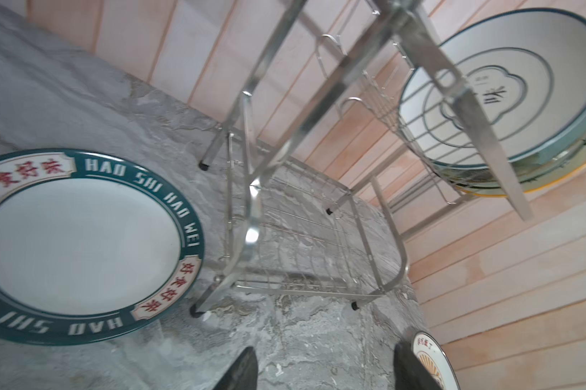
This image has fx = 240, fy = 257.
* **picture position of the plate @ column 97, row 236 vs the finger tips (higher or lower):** higher
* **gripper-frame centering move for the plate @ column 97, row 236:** left 24.5 centimeters, down 4.4 centimeters
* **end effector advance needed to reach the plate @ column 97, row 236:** 15.9 centimeters
